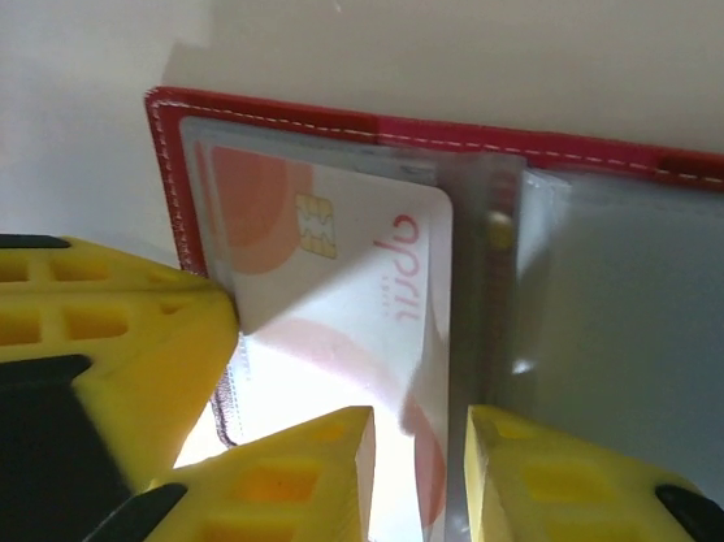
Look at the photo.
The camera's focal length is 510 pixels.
| distance camera to the white credit card @ column 336, row 255 | 94 millimetres |
| end effector lateral offset to the white credit card @ column 336, row 255 | left 16 millimetres |
